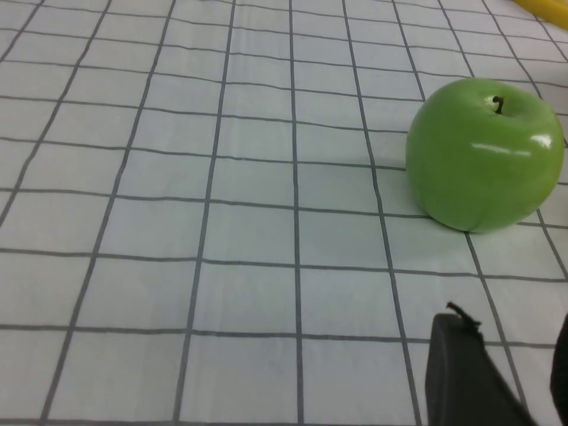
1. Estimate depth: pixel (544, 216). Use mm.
Roughly 309 millimeters from the viewpoint.
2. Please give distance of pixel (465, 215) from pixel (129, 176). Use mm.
Straight line: 180 millimeters.
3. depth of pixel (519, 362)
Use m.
Somewhere near 0.237 meters.
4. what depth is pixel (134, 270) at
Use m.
I'd estimate 0.250 meters.
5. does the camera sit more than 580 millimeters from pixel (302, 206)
no
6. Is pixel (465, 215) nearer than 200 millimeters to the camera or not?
no
